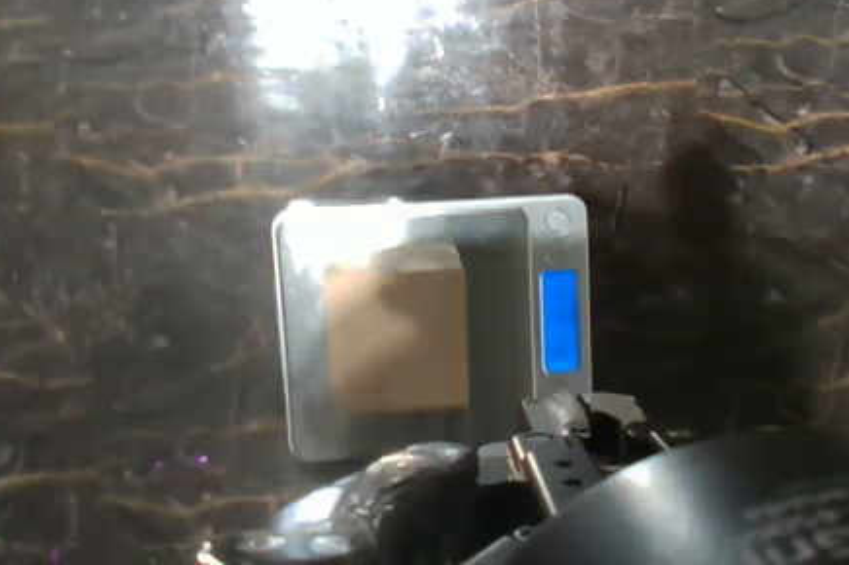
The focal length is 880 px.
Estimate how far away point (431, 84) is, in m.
0.354
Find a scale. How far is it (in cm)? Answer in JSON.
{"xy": [515, 236], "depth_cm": 35.7}
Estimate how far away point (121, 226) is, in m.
0.358
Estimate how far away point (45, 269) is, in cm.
35.9
